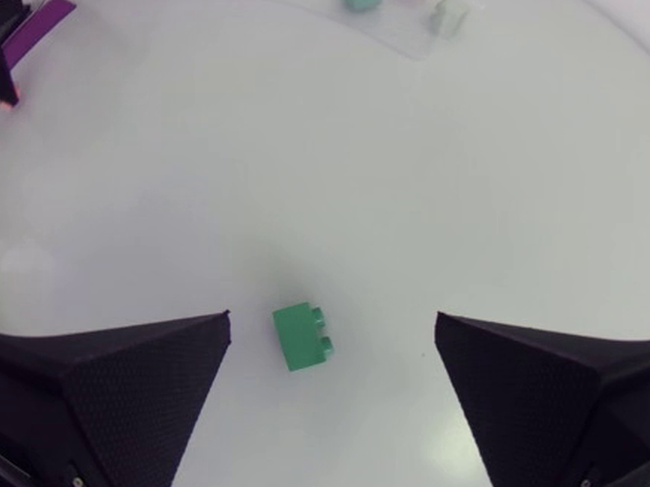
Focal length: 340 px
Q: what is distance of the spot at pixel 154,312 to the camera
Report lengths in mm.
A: 196
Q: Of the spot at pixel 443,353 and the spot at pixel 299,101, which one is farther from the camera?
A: spot at pixel 299,101
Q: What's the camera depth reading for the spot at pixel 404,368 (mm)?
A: 180
